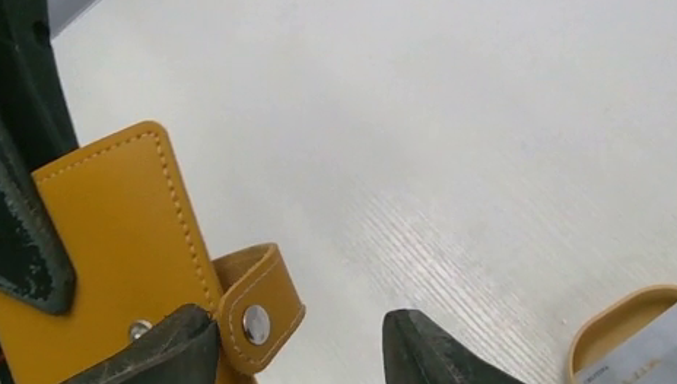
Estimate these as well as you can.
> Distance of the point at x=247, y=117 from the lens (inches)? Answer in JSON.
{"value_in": 22.4}
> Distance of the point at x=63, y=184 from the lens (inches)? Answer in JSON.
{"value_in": 6.4}
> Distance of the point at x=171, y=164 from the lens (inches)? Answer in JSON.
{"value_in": 6.1}
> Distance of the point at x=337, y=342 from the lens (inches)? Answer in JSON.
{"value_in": 18.5}
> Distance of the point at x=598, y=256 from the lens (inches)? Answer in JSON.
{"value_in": 17.8}
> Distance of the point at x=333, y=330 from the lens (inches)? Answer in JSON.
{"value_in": 18.7}
